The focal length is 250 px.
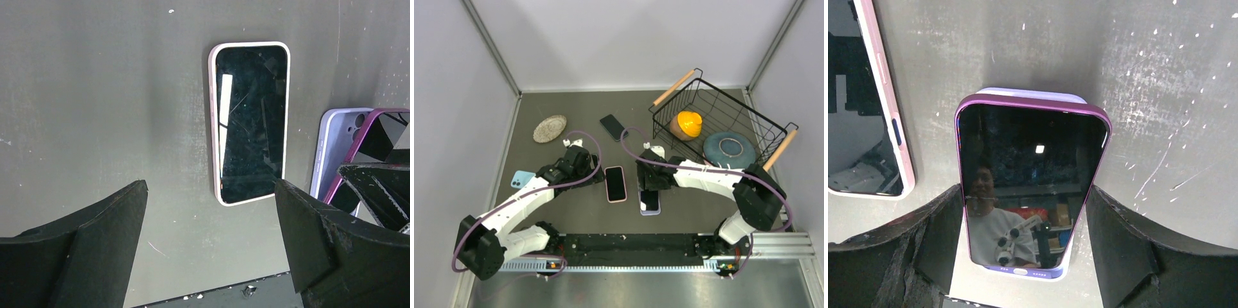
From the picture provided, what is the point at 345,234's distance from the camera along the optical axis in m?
0.072

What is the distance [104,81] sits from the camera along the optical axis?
0.622 ft

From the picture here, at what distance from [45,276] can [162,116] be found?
0.538ft

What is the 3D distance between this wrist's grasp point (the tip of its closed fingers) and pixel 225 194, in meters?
0.100

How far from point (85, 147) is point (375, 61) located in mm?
307

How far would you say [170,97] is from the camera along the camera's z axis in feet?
0.689

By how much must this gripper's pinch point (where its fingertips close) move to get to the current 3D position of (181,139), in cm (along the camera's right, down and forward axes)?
(-2.5, -3.3, 7.5)

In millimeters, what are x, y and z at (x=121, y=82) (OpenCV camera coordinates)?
(-68, -56, 194)

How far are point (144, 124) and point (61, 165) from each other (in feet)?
0.239

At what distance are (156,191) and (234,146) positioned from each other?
84mm

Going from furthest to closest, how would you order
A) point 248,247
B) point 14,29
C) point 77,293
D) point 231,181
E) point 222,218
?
point 248,247 > point 222,218 > point 231,181 > point 14,29 > point 77,293

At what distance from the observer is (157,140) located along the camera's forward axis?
21.7 cm

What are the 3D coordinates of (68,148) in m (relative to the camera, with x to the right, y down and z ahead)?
(-0.110, -0.005, 0.195)

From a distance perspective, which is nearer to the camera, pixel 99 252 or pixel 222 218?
pixel 99 252

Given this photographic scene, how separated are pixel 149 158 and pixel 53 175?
2.99 inches

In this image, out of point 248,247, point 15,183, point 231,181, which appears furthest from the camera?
point 248,247

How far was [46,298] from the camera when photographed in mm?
66

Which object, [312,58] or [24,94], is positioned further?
[312,58]

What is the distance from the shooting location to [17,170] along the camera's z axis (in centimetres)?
18.8

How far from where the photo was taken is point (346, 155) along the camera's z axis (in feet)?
0.949

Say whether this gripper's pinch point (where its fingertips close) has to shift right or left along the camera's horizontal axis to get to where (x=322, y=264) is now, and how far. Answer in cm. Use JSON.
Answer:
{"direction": "right", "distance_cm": 3.8}

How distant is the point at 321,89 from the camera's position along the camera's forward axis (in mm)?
260

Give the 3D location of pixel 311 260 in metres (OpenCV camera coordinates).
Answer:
(0.040, 0.040, 0.095)

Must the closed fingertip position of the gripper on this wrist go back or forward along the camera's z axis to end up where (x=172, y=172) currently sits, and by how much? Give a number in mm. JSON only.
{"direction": "forward", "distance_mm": 82}

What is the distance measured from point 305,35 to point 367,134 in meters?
0.126

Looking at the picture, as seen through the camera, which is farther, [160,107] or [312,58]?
[312,58]

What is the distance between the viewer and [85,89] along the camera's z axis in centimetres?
18.7
